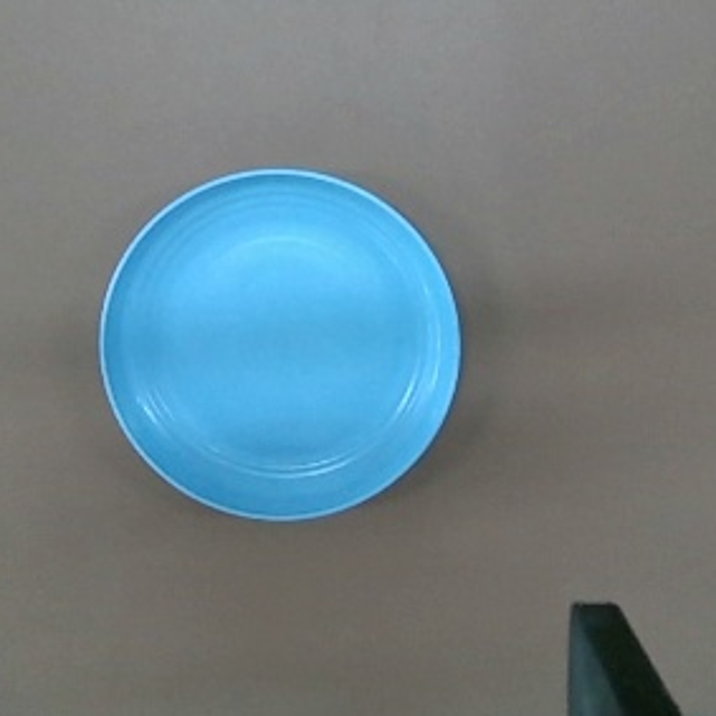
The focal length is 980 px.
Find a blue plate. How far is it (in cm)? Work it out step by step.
Pixel: (277, 320)
Endpoints: (102, 345), (459, 345)
Apparent size = 459 − 102 = 357 px
Real size ≈ 19.5 cm
Depth = focal length × real size / apparent size = 980 × 19.5 / 357 = 53.5 cm
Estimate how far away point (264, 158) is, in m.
0.55
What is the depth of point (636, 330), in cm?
55.9
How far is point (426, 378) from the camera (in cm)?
54.6
